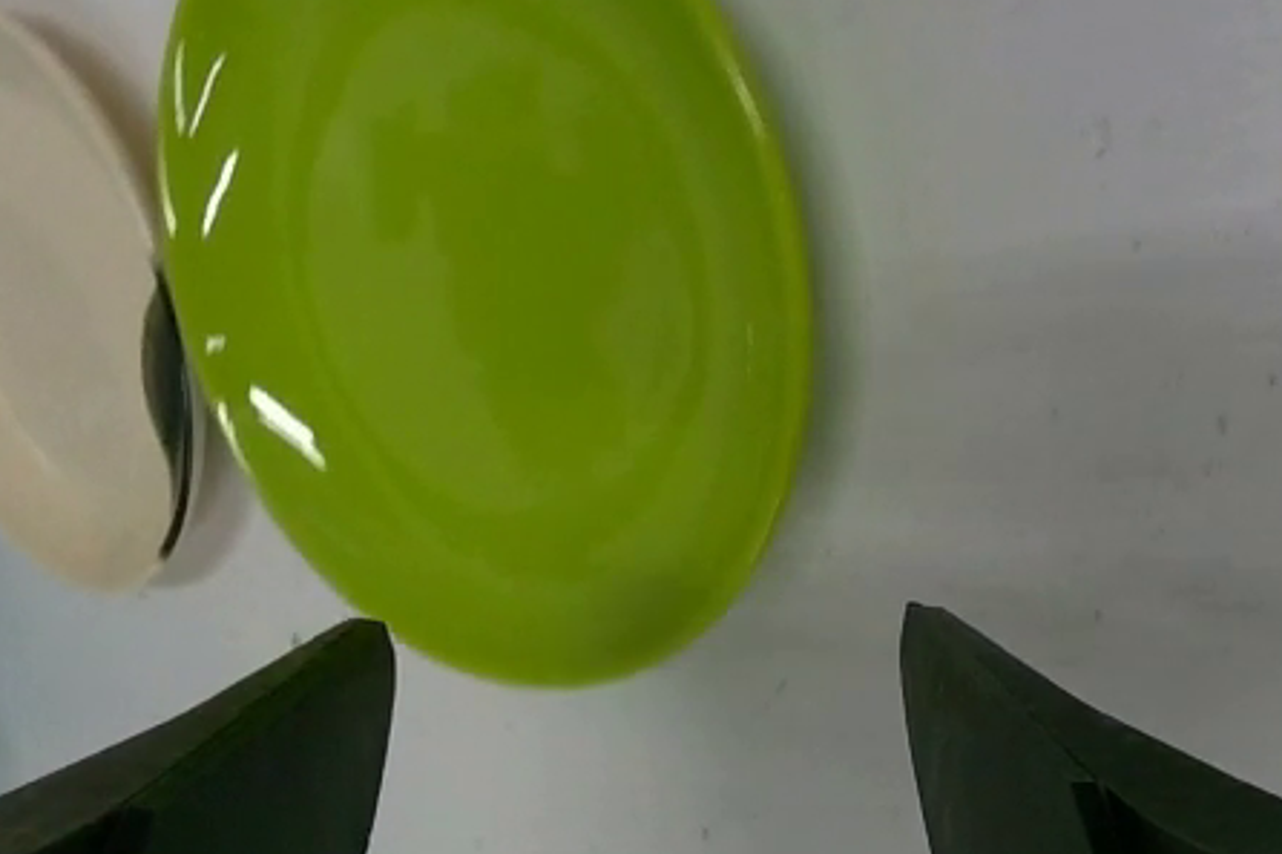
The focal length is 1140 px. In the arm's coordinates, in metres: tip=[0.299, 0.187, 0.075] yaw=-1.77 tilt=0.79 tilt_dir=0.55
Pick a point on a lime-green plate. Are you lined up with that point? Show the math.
Lime-green plate: pixel (487, 231)
Spot straight below the gripper: (823, 529)
Offset right in the image ≈ -0.063 m
Offset up in the image ≈ 0.046 m
Image right, in the arm's axes = (cos(yaw), sin(yaw)) = (cos(-1.77), sin(-1.77)) = (-0.198, -0.980)
Image up, in the arm's axes = (-sin(yaw), cos(yaw)) = (0.980, -0.198)
Move = offset right · image right + offset up · image up = -0.063 · (-0.198, -0.980) + 0.046 · (0.980, -0.198) = (0.058, 0.053) m
New position = tip + move = (0.299, 0.187) + (0.058, 0.053) = (0.357, 0.240) m
Length of the move = √(0.058² + 0.053²) = 0.079 m
Lined up (within 0.02 m)? 0.079 ≥ 0.02, so no
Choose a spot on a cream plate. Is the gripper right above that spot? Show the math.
Cream plate: pixel (1, 217)
Spot straight below the gripper: (823, 529)
Offset right in the image ≈ -0.239 m
Offset up in the image ≈ 0.043 m
Image right, in the arm's axes = (cos(yaw), sin(yaw)) = (cos(-1.77), sin(-1.77)) = (-0.198, -0.980)
Image up, in the arm's axes = (-sin(yaw), cos(yaw)) = (0.980, -0.198)
Move = offset right · image right + offset up · image up = -0.239 · (-0.198, -0.980) + 0.043 · (0.980, -0.198) = (0.089, 0.226) m
New position = tip + move = (0.299, 0.187) + (0.089, 0.226) = (0.388, 0.413) m
Length of the move = √(0.089² + 0.226²) = 0.243 m
Lined up (within 0.02 m)? 0.243 ≥ 0.02, so no
